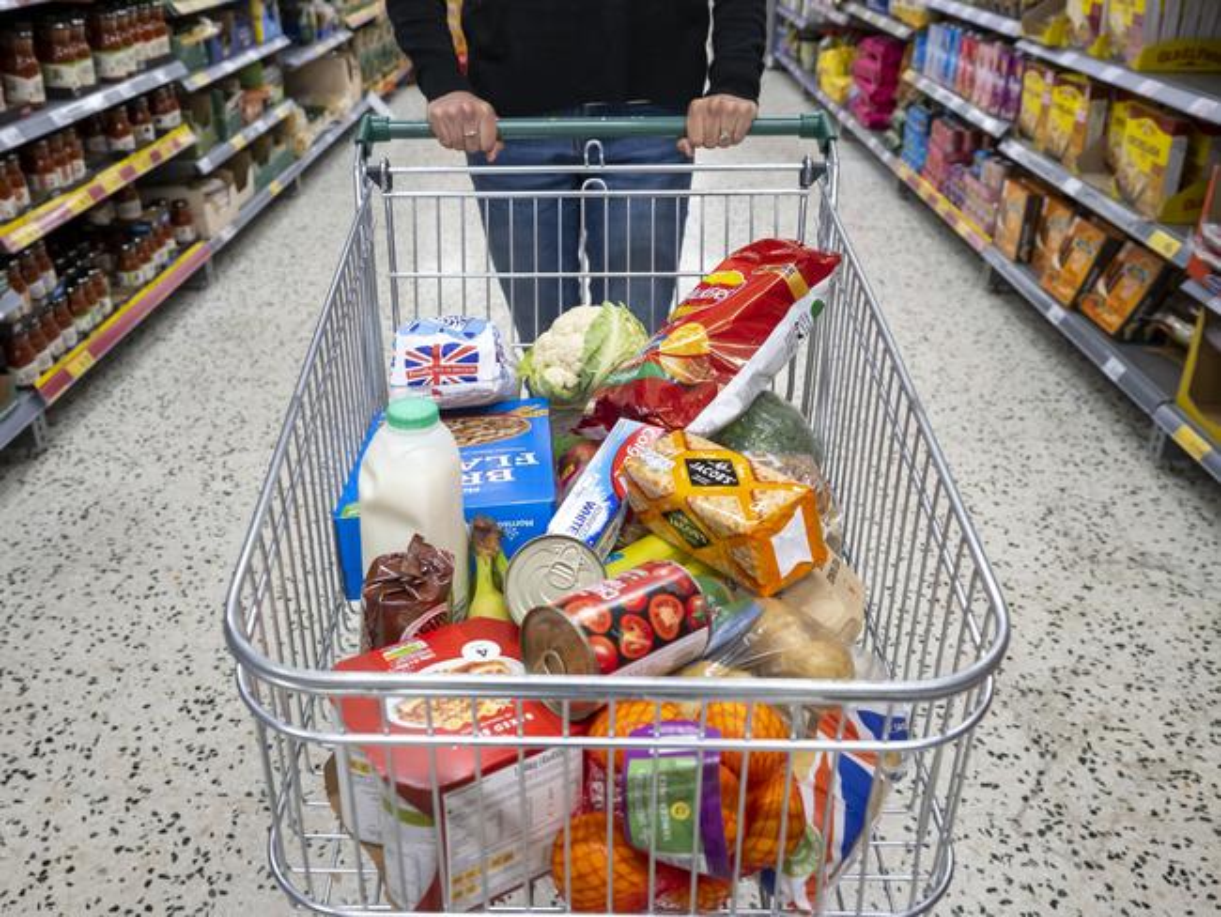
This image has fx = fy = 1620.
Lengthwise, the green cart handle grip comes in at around 0.51 metres.
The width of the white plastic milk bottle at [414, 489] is 0.09 metres.
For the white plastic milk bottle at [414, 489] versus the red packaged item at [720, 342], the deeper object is the red packaged item.
